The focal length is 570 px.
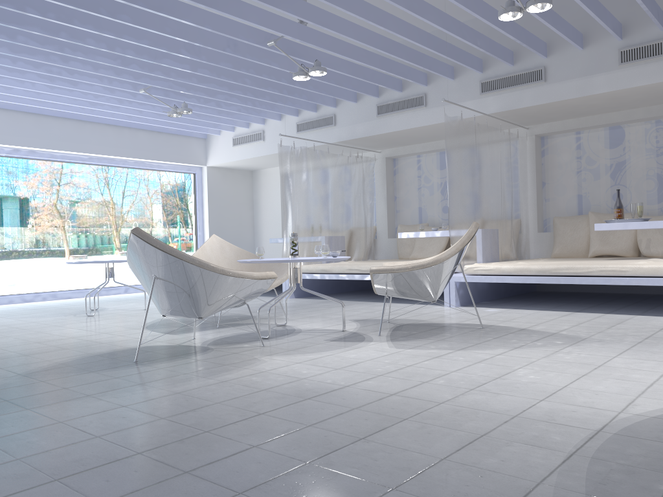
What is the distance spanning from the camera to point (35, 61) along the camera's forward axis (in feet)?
18.9

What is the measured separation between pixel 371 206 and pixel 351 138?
3.80 feet

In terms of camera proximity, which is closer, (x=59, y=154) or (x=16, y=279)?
(x=59, y=154)

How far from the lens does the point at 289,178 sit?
695 cm

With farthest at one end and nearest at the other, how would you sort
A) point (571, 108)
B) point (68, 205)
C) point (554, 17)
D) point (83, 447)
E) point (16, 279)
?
point (68, 205) → point (16, 279) → point (571, 108) → point (554, 17) → point (83, 447)

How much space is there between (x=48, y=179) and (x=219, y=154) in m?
2.79

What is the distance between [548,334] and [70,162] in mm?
6789

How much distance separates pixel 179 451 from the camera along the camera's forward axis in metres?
1.76

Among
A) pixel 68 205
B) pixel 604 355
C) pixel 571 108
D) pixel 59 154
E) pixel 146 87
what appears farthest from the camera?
pixel 68 205

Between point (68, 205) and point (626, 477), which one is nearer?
point (626, 477)

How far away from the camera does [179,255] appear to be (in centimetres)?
319

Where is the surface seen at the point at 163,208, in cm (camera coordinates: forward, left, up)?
(1089, 319, 76)

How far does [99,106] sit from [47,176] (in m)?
2.62

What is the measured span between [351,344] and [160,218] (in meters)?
8.09

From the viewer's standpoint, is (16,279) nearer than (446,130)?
No

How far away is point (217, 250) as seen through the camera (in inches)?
204

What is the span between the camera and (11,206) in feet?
29.1

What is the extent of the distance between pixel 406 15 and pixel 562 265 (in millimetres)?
3204

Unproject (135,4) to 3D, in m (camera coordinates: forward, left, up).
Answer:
(4.27, 1.46, 1.81)

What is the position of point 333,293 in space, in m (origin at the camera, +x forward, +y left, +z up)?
(7.46, -0.02, -0.58)

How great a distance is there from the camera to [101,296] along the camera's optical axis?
8112 millimetres

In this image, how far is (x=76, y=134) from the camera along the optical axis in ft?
25.7

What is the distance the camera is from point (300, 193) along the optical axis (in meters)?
7.13
